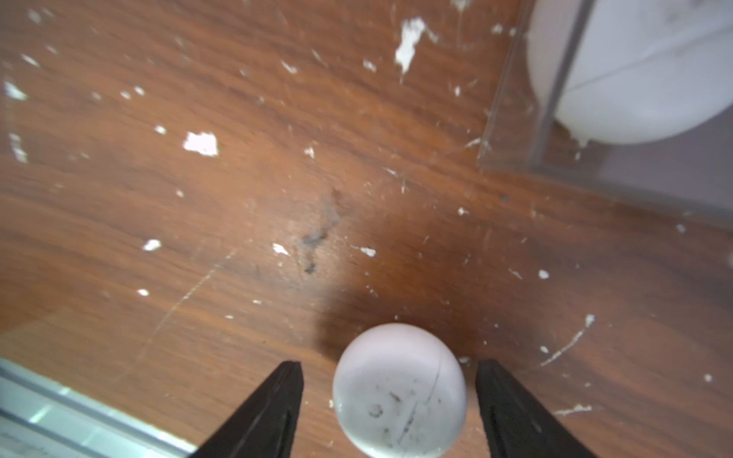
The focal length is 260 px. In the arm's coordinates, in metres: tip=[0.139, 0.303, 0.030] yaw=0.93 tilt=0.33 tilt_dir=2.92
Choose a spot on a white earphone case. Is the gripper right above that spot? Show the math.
White earphone case: at (399, 392)
Spot straight below the gripper: (380, 376)
Offset right in the image ≈ 0.007 m
Offset up in the image ≈ 0.002 m
Image right, in the arm's axes = (cos(yaw), sin(yaw)) = (cos(0.93), sin(0.93)) = (0.598, 0.802)
Image up, in the arm's axes = (-sin(yaw), cos(yaw)) = (-0.802, 0.598)
Move = offset right × image right + offset up × image up = 0.007 × (0.598, 0.802) + 0.002 × (-0.802, 0.598) = (0.003, 0.007) m
Goal = tip + move = (0.139, 0.303) + (0.003, 0.007) = (0.142, 0.310) m
Distance to move = √(0.003² + 0.007²) = 0.008 m
Lined up (within 0.02 m)? 0.008 < 0.02, so yes
